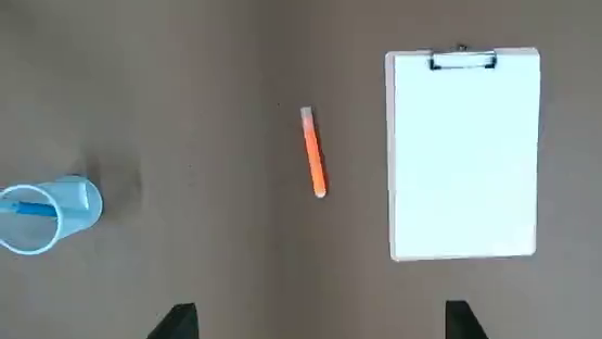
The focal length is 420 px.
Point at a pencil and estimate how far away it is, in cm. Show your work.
Position in the image: (315, 151)
Endpoints: (304, 106), (321, 197)
Span in pixels = sqrt((321 - 304)^2 + (197 - 106)^2) = 93 px
Actual span ≈ 13.4 cm
Distance = focal length * actual span / span in pixels = 420 * 13.4 / 93 = 60.5 cm
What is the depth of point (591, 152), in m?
0.616
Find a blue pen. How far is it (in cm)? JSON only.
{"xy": [29, 210], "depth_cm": 52.9}
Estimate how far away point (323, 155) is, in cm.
61.3
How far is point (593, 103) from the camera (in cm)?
60.8
